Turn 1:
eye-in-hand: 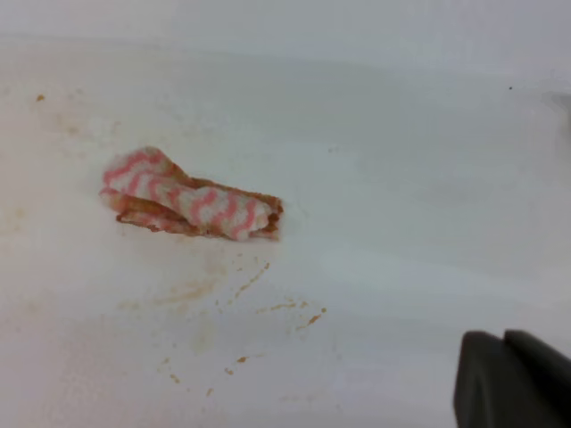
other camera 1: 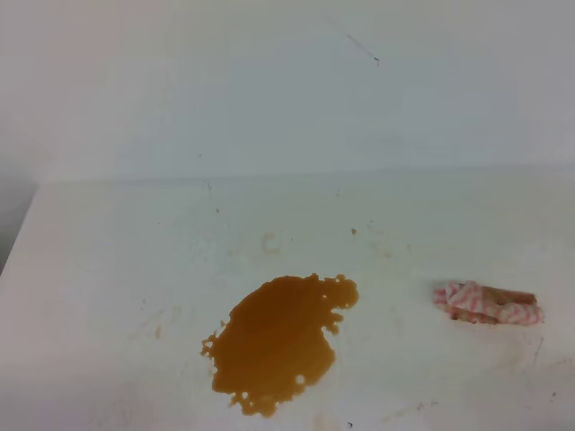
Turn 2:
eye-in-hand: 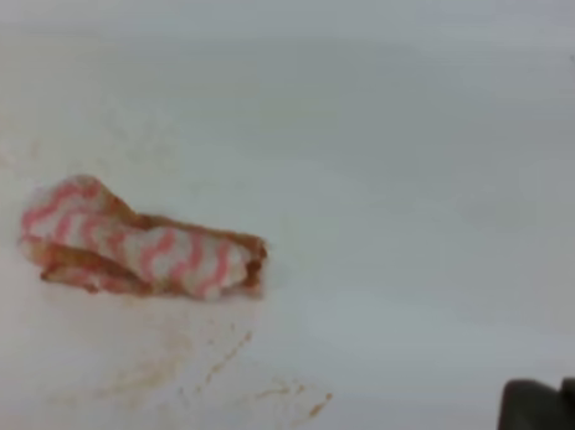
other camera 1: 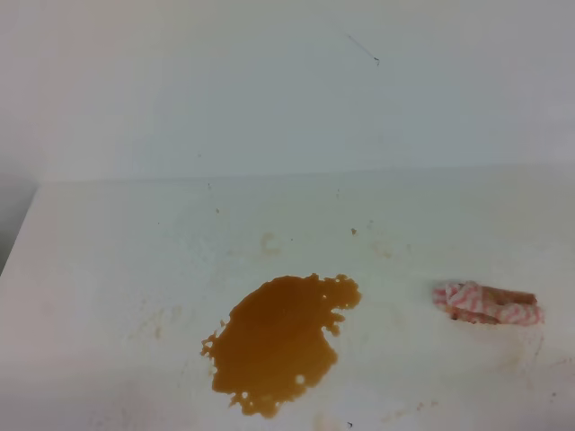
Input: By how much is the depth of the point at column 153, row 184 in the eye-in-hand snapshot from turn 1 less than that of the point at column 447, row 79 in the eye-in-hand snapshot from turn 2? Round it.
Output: 8 inches
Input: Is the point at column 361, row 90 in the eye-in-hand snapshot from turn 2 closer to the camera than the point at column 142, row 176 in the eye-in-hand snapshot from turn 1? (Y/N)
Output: N
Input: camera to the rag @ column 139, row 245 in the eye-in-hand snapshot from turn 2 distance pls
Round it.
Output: approx. 13 inches
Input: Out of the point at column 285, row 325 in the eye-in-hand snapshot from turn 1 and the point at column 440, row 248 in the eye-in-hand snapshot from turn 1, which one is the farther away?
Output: the point at column 440, row 248 in the eye-in-hand snapshot from turn 1
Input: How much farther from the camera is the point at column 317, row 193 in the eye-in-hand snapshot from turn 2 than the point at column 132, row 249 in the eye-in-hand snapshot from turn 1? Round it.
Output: 4 inches
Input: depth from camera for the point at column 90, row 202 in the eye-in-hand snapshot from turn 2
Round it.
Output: approx. 14 inches
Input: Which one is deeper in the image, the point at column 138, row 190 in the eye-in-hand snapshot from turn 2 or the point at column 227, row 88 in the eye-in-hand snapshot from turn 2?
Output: the point at column 227, row 88 in the eye-in-hand snapshot from turn 2
